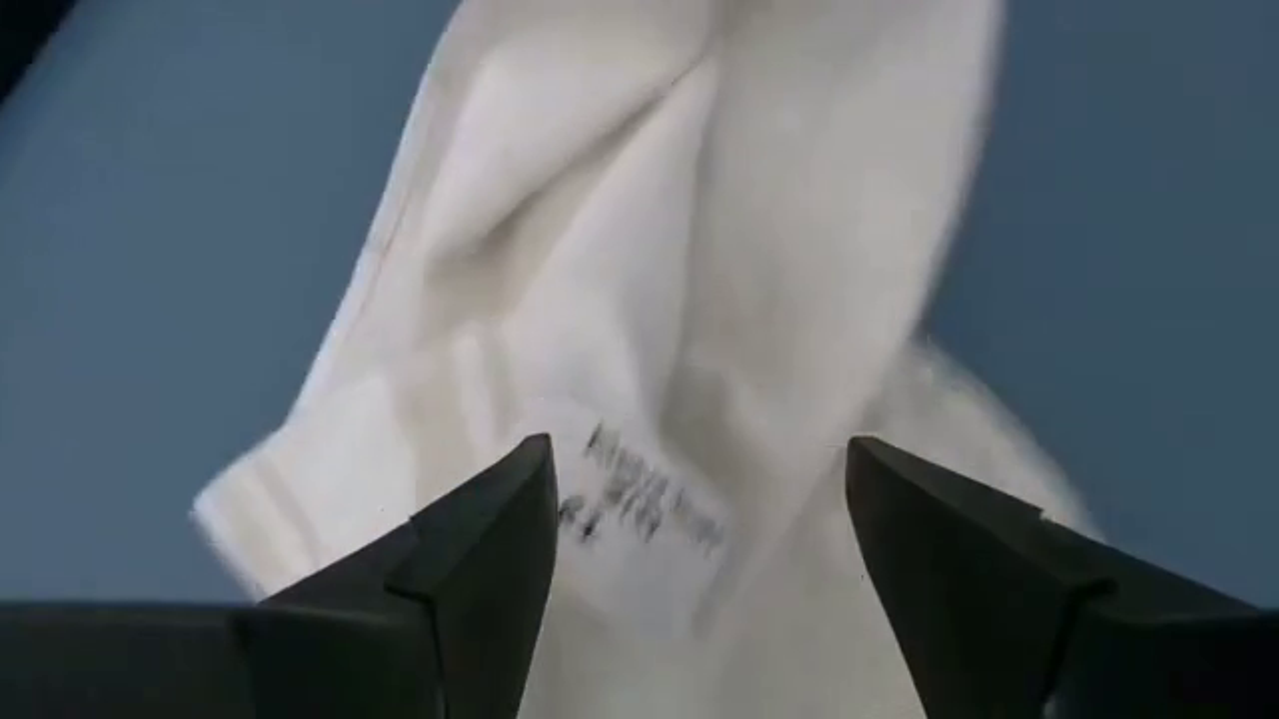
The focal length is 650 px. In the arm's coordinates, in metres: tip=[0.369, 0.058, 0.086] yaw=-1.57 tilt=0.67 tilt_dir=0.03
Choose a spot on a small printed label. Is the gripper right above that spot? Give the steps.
Small printed label: at (650, 508)
Going straight down, the gripper lands at: (695, 500)
Gap right in the image ≈ -0.010 m
Gap up in the image ≈ -0.002 m
Image right, in the arm's axes = (cos(yaw), sin(yaw)) = (cos(-1.57), sin(-1.57)) = (0.001, -1.000)
Image up, in the arm's axes = (-sin(yaw), cos(yaw)) = (1.000, 0.001)
Move = gap right * image right + gap up * image up = -0.010 * (0.001, -1.000) + (-0.002) * (1.000, 0.001) = (-0.002, 0.010) m
Target = tip + move = (0.369, 0.058) + (-0.002, 0.010) = (0.367, 0.068) m
Length of the move = sqrt((-0.002)^2 + 0.010^2) = 0.010 m
Lined up (within 0.02 m)? 0.010 < 0.02, so yes
